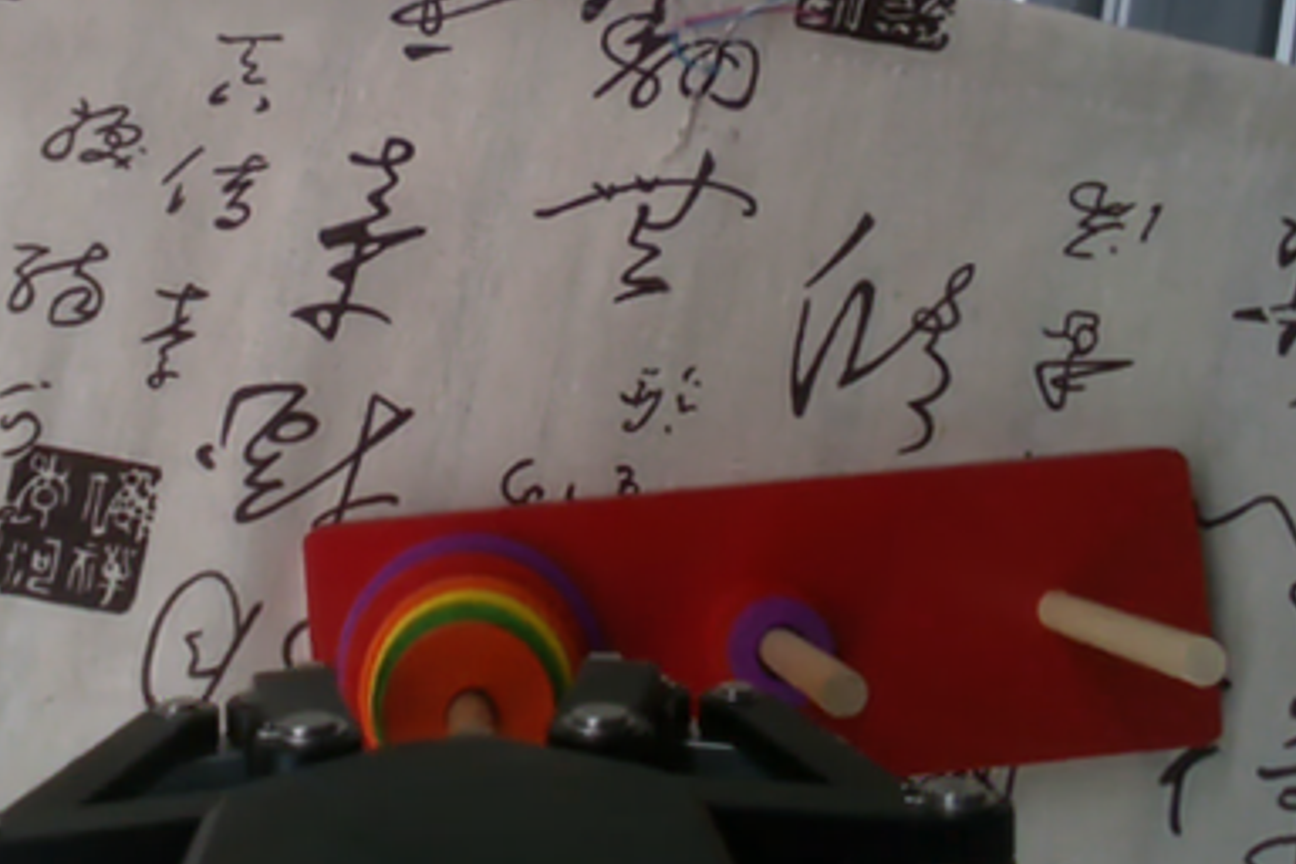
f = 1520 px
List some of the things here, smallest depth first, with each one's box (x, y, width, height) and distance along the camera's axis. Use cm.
- colorful stacking ring: [338, 537, 259, 209], 26.9 cm
- red wooden peg board: [304, 449, 918, 324], 30.5 cm

